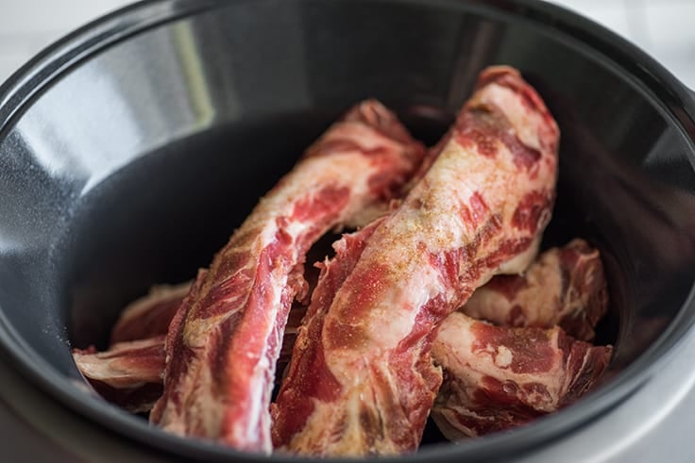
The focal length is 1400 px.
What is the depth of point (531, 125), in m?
0.555
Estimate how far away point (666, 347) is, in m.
0.438
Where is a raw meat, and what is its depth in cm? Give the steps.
Pixel: (419, 279)
Opposite edges: (306, 452), (538, 98)
Size in the image = √((538 - 306)² + (452 - 98)²) = 423 px
Physical size ≈ 15.0 cm
Depth = focal length · physical size / size in the image = 1400 · 15.0 / 423 = 49.6 cm
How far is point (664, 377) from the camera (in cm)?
44.2
